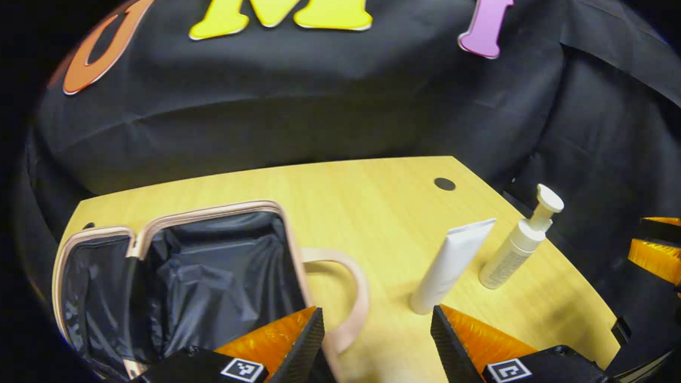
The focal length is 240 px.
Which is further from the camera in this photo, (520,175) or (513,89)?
(520,175)

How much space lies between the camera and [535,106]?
50.4 cm

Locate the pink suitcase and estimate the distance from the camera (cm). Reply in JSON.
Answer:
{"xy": [190, 275], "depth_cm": 26.2}

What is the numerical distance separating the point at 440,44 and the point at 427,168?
1.181 ft

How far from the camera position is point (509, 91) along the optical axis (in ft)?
1.588

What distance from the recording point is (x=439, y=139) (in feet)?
1.936

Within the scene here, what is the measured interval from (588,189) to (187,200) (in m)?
1.117

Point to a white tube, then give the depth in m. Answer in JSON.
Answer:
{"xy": [452, 264], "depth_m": 0.186}

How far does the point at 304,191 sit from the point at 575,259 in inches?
35.66

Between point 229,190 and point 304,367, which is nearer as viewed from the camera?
point 304,367

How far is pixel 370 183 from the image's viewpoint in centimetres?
50.1

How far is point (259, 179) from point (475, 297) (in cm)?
47.3

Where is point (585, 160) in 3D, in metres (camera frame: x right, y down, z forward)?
(0.788, -0.147, 0.460)

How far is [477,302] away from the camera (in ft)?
0.874

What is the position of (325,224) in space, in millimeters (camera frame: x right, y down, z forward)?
(-26, 62, 392)

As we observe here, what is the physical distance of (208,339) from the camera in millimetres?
193

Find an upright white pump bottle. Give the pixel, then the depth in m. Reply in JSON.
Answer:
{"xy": [520, 245], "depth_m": 0.231}

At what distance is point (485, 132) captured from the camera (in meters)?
0.577

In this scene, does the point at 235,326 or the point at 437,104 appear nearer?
the point at 235,326

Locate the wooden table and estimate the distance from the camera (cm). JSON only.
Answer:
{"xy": [371, 192], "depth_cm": 47.2}

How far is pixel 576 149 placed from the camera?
0.487 m
